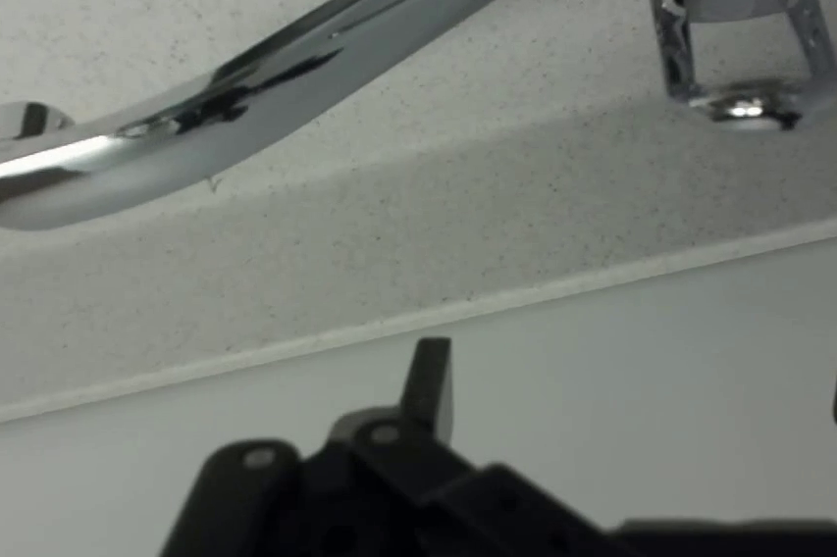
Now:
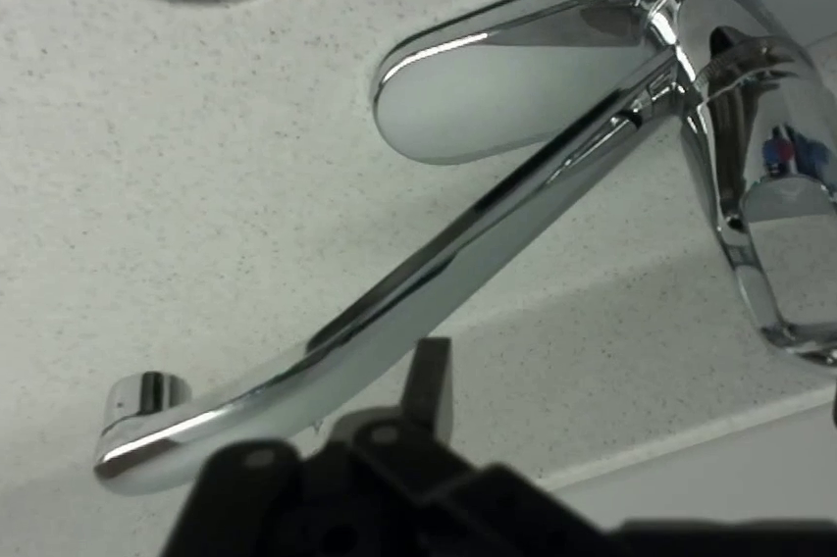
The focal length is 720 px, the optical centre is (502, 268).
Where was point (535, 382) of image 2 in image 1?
[477, 211]
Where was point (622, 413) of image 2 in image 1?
[560, 245]
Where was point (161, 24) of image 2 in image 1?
out of view
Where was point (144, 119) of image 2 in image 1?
out of view
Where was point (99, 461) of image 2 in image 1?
out of view
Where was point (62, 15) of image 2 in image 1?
out of view
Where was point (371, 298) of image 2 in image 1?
[275, 44]
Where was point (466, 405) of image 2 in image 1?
[406, 228]
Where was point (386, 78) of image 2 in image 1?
out of view
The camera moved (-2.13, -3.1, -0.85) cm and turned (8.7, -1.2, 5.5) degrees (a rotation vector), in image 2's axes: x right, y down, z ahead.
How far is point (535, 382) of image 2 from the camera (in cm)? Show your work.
Match in image 1: (477, 211)
Lens distortion: small
Without the rotation = (477, 211) rotated by (-8.7, 1.2, -5.5) degrees = (492, 322)
Shift in y = 322 - 382 = -60 px
Pixels from centre = 322 - 268 = 54 px
Depth = (focal length · move down - pixels from centre · move ahead) / shift = (720 · (-3.1) - 54 · (-0.85)) / (-60) = (-2232 - (-45.9)) / (-60) = -2186.1 / (-60) = 36.4 cm
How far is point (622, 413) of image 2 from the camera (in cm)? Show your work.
Match in image 1: (560, 245)
Lens distortion: small
Without the rotation = (560, 245) rotated by (-8.7, 1.2, -5.5) degrees = (578, 348)
Shift in y = 348 - 413 = -65 px
Pixels from centre = 348 - 268 = 80 px
Depth = (focal length · move down - pixels from centre · move ahead) / shift = (720 · (-3.1) - 80 · (-0.85)) / (-65) = (-2232 - (-68)) / (-65) = -2164 / (-65) = 33.3 cm
